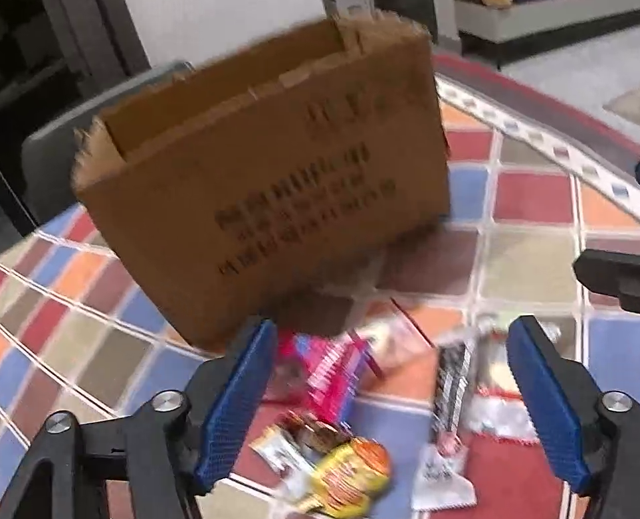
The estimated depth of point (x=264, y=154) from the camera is 22.3 cm.
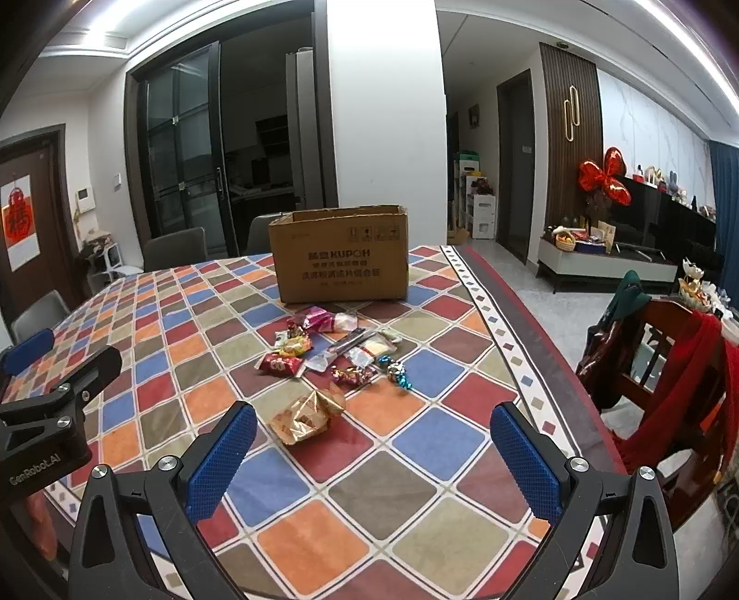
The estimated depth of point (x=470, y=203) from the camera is 342.4 cm.
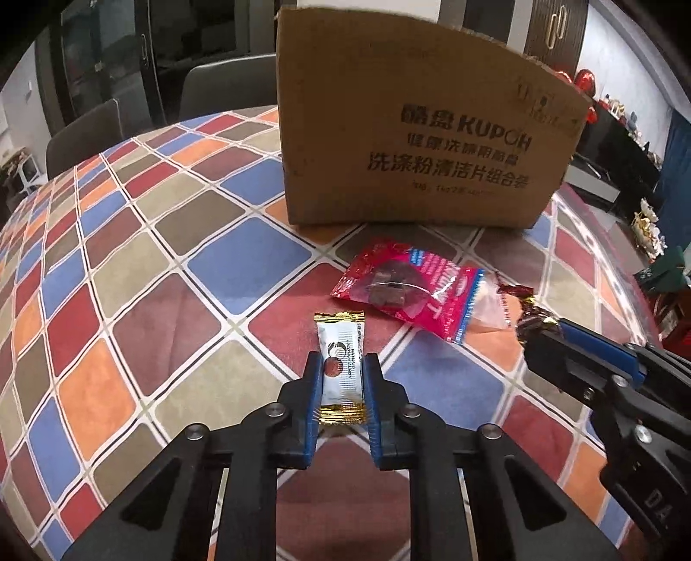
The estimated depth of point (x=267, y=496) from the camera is 4.8 cm.
